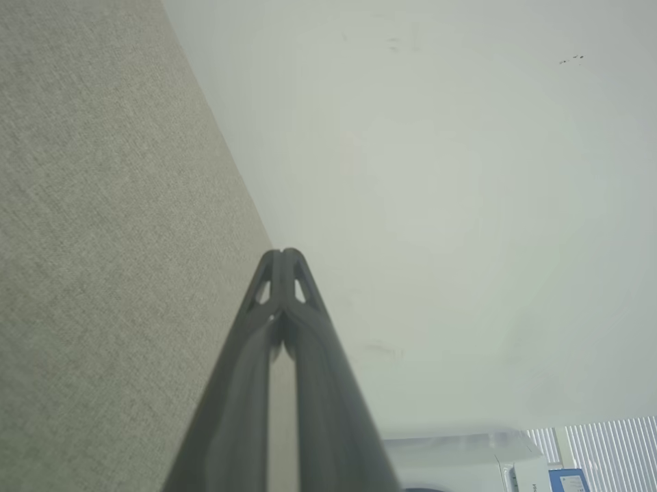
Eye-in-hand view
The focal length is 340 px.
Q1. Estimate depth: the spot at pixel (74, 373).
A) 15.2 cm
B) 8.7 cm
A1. A

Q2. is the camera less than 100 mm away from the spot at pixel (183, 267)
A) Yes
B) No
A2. B

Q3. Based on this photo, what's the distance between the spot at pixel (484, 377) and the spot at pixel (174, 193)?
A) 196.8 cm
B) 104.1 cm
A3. B

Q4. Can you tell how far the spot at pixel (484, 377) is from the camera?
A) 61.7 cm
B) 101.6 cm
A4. B

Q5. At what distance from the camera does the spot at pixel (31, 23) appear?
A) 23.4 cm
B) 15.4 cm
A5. B

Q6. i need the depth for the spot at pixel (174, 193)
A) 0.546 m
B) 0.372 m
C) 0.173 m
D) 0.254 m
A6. D

